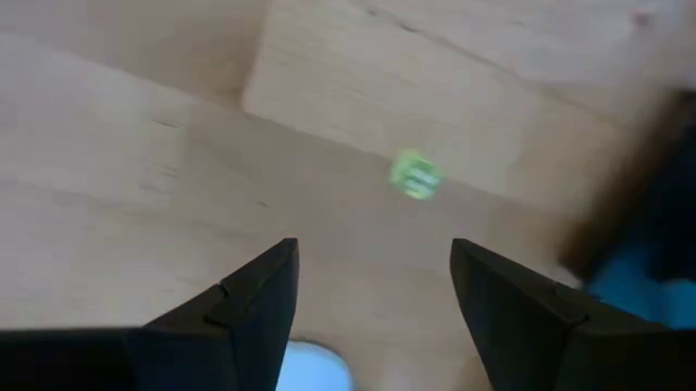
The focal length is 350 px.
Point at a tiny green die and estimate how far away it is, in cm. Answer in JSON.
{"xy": [414, 175], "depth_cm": 15.0}
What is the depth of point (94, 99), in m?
0.115
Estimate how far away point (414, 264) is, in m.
0.170
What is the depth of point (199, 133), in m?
0.126
